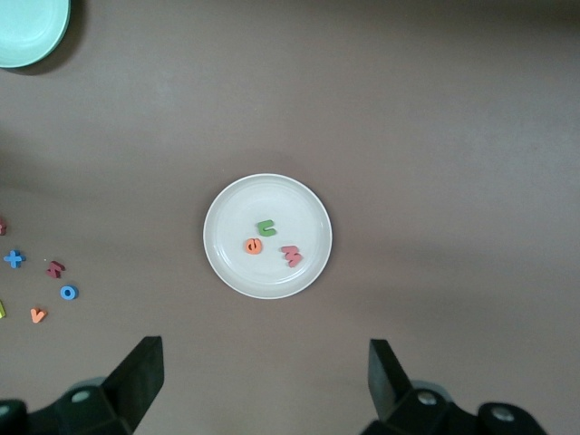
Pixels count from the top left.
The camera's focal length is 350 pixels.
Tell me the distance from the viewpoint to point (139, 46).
It's 527 mm away.

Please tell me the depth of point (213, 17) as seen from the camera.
I'd estimate 516 mm.

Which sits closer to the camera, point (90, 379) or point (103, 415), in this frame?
Point (103, 415), it seems.

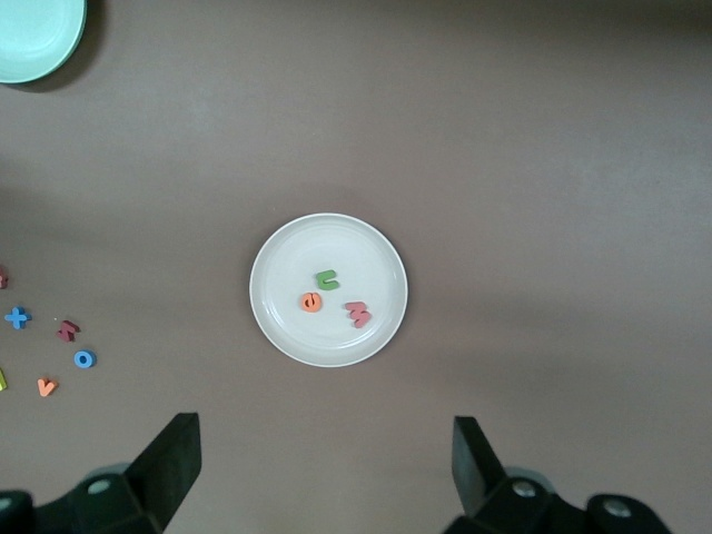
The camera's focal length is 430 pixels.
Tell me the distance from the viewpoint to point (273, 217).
It's 554 mm away.

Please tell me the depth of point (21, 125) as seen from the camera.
I'd estimate 549 mm.

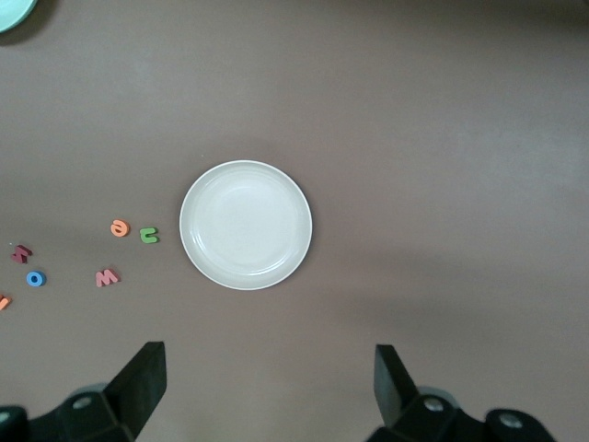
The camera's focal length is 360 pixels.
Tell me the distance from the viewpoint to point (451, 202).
It's 552 mm away.

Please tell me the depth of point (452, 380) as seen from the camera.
I'd estimate 600 mm.

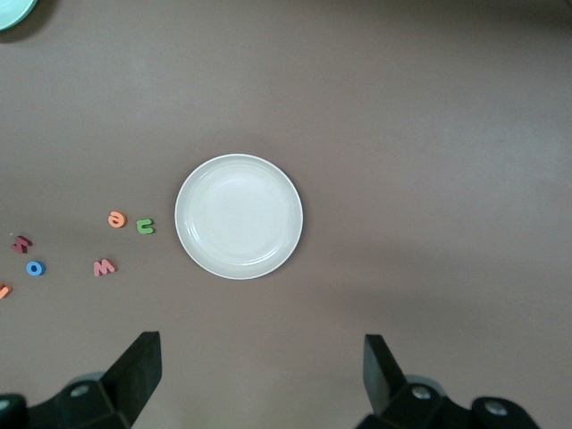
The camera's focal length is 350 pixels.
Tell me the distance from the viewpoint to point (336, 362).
It's 603 mm away.

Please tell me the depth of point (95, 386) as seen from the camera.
I'd estimate 107 mm.

